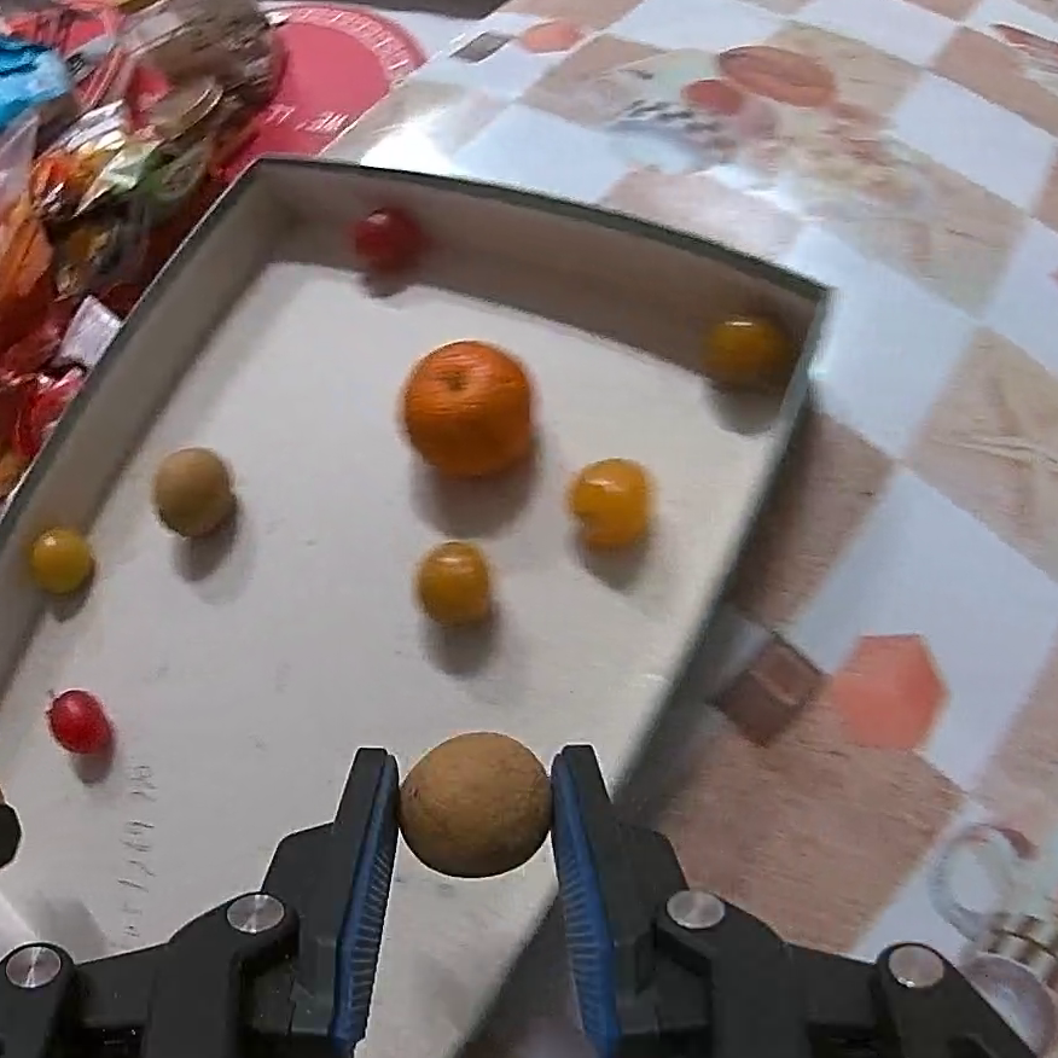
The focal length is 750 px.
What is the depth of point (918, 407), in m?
0.18
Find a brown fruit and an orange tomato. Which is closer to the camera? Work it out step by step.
Brown fruit: at (477, 809), depth ≈ 10.7 cm
Orange tomato: at (451, 586), depth ≈ 17.9 cm
Compare the depths: 10.7 < 17.9
Closer: brown fruit
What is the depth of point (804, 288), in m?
0.17
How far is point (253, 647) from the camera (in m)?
0.21
